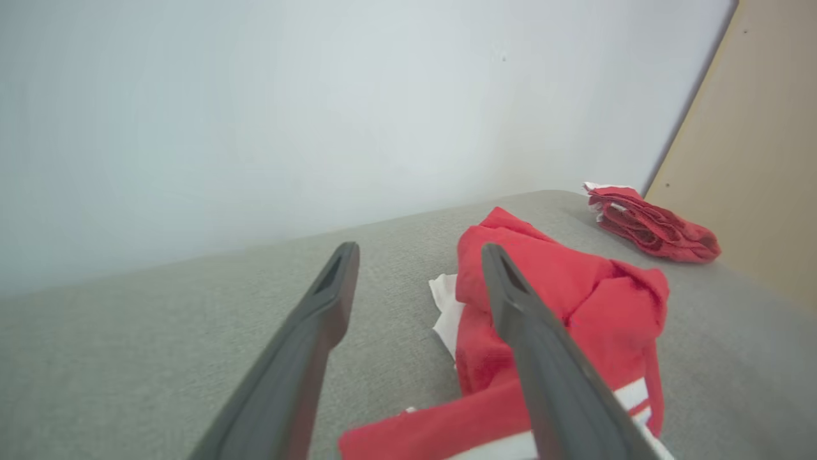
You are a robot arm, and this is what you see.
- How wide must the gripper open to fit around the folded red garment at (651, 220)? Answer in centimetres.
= 5.6
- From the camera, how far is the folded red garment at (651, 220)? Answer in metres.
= 0.374
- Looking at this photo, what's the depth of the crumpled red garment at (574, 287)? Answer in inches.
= 6.3
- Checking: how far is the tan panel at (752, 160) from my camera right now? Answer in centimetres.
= 84.8
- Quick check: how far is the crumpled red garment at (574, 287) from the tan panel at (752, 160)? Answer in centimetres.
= 116.7
